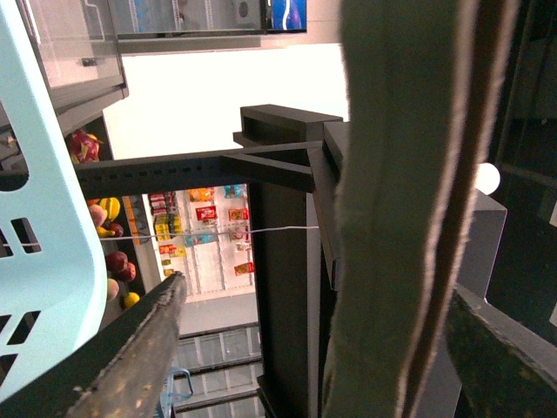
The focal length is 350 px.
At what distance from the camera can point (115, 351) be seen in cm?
7.0

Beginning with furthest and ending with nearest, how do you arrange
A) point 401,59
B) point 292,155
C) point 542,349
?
1. point 292,155
2. point 542,349
3. point 401,59

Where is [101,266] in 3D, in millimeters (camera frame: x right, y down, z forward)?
(-122, 37, 239)

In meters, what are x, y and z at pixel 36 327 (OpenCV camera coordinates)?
(-0.140, 0.067, 0.199)

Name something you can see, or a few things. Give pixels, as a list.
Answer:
- black shelf post (283, 305)

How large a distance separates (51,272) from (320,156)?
1.491ft

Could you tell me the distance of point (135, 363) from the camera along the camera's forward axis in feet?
0.249

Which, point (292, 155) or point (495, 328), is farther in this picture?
point (292, 155)

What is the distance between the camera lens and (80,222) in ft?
0.718

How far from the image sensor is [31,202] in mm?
206

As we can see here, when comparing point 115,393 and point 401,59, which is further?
point 115,393

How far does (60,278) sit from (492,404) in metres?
0.241

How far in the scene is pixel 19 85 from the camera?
18.2cm

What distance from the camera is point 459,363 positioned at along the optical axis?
3.47 inches

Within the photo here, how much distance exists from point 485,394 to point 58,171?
0.227 meters

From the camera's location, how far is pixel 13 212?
20.5cm

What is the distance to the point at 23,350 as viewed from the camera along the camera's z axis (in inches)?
7.35
